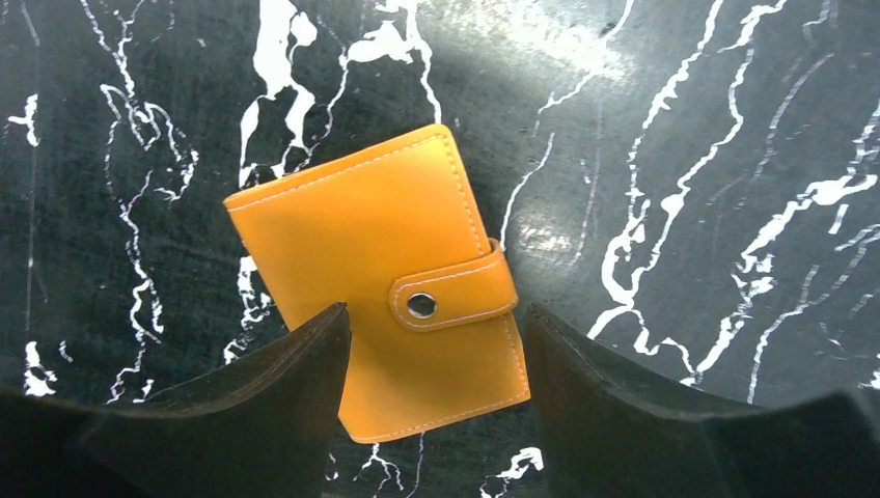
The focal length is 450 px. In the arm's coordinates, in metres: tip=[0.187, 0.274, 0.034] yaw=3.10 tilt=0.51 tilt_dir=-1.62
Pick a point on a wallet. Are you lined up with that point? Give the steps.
Wallet: at (361, 230)
Spot straight below the gripper: (435, 311)
Offset right in the image ≈ -0.022 m
Offset up in the image ≈ 0.027 m
Image right, in the arm's axes = (cos(yaw), sin(yaw)) = (cos(3.10), sin(3.10)) = (-0.999, 0.042)
Image up, in the arm's axes = (-sin(yaw), cos(yaw)) = (-0.042, -0.999)
Move = offset right × image right + offset up × image up = -0.022 × (-0.999, 0.042) + 0.027 × (-0.042, -0.999) = (0.021, -0.028) m
Goal = tip + move = (0.187, 0.274) + (0.021, -0.028) = (0.208, 0.246) m
Length of the move = √(0.021² + (-0.028)²) = 0.035 m
Lined up (within 0.02 m)? 0.035 ≥ 0.02, so no
